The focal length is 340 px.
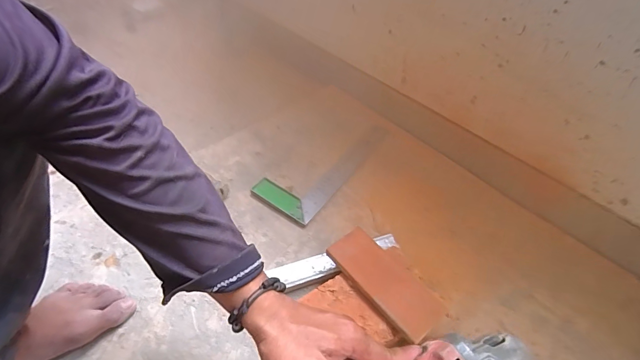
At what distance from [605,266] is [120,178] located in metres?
0.665

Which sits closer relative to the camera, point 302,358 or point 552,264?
point 302,358

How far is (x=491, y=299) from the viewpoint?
0.491 m

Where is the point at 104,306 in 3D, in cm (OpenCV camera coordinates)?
(-29.7, 17.5, 46.3)

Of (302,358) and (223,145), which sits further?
(223,145)

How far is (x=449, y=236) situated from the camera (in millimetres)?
559

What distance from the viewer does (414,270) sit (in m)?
0.467

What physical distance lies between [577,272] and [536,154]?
0.625 ft

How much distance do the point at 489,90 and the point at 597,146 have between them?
16.8cm

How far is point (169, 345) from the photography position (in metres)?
0.449

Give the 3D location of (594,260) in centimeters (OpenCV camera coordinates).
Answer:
(42.9, 12.7, 52.6)

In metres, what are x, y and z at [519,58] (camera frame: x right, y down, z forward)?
(0.292, -0.178, 0.491)

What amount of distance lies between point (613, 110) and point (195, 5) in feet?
3.583

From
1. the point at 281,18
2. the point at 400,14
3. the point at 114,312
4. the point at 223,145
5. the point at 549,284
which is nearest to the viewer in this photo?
the point at 114,312

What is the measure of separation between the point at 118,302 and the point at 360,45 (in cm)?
65.2

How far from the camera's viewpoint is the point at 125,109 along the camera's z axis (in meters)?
0.251

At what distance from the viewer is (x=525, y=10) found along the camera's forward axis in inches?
17.91

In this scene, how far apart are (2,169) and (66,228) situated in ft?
1.097

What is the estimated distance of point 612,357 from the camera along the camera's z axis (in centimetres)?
44.2

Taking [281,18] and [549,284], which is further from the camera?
[281,18]

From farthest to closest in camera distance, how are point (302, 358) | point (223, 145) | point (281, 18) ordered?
point (281, 18) > point (223, 145) > point (302, 358)

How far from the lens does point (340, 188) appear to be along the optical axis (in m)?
0.630

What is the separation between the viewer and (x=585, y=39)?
0.422 m
